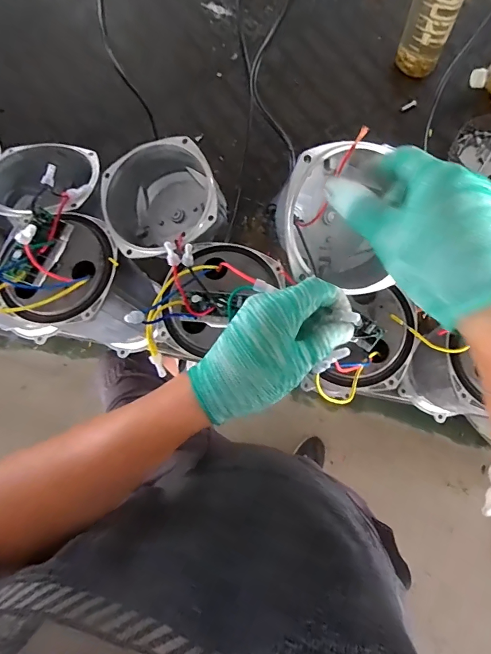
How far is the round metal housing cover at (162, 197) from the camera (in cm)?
47.9
